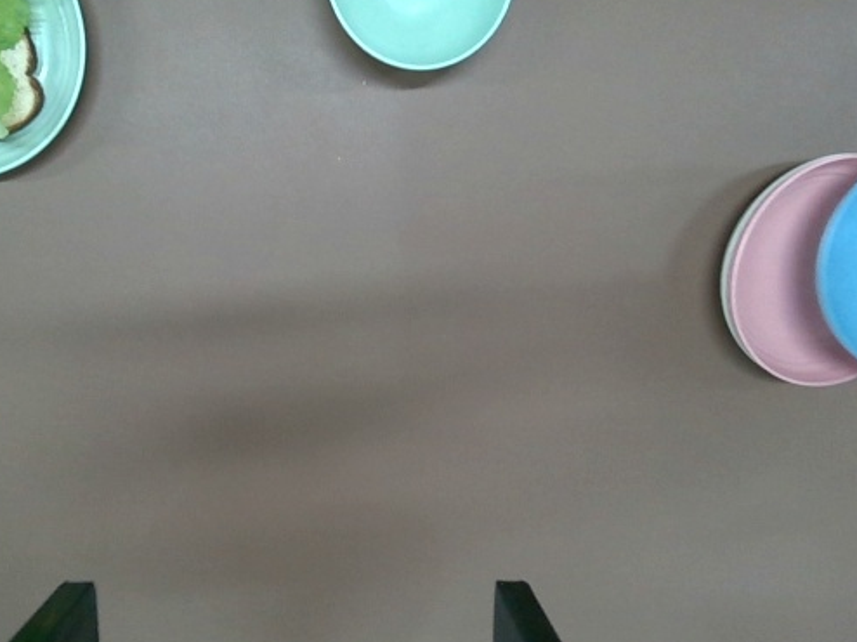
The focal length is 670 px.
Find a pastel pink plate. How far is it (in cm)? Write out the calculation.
Location: (769, 275)
Edges: (793, 381), (802, 165)
Span in the image = sqrt((802 - 793)^2 + (381 - 165)^2) = 216 px
True span ≈ 19.1 cm
Distance from the camera = focal length * true span / span in the image = 670 * 19.1 / 216 = 59.2 cm
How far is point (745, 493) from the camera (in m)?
0.647
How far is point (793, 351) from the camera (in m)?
0.603
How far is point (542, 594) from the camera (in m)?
0.653
